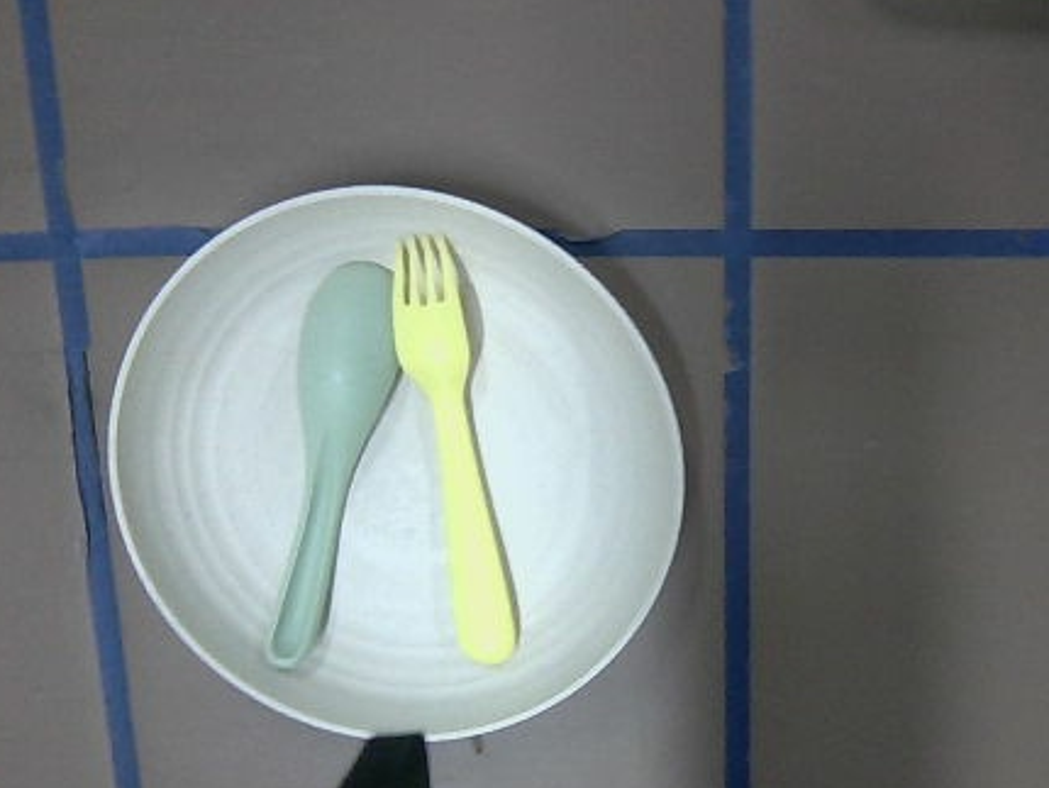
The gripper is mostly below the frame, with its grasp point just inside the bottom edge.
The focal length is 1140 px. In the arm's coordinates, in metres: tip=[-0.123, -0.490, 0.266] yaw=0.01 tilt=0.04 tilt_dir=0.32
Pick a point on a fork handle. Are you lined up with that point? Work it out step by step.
Fork handle: at (481, 584)
Spot straight below the gripper: (709, 446)
Offset right in the picture ~ -0.085 m
Offset up in the picture ~ -0.048 m
Picture right, in the arm's axes = (cos(yaw), sin(yaw)) = (cos(0.01), sin(0.01)) = (1.000, 0.010)
Picture up, in the arm's axes = (-sin(yaw), cos(yaw)) = (-0.010, 1.000)
Move = offset right * picture right + offset up * picture up = -0.085 * (1.000, 0.010) + (-0.048) * (-0.010, 1.000) = (-0.085, -0.049) m
Goal = tip + move = (-0.123, -0.490) + (-0.085, -0.049) = (-0.208, -0.539) m
Distance to move = sqrt((-0.085)**2 + (-0.049)**2) = 0.098 m
Lined up (within 0.02 m)? 0.098 >= 0.02, so no
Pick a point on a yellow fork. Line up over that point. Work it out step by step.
Yellow fork: at (428, 286)
Spot straight below the gripper: (709, 446)
Offset right in the picture ~ -0.096 m
Offset up in the picture ~ 0.061 m
Picture right, in the arm's axes = (cos(yaw), sin(yaw)) = (cos(0.01), sin(0.01)) = (1.000, 0.010)
Picture up, in the arm's axes = (-sin(yaw), cos(yaw)) = (-0.010, 1.000)
Move = offset right * picture right + offset up * picture up = -0.096 * (1.000, 0.010) + 0.061 * (-0.010, 1.000) = (-0.097, 0.060) m
Goal = tip + move = (-0.123, -0.490) + (-0.097, 0.060) = (-0.220, -0.430) m
Distance to move = sqrt((-0.097)**2 + 0.060**2) = 0.114 m
Lined up before the move (within 0.02 m)? 0.114 >= 0.02, so no
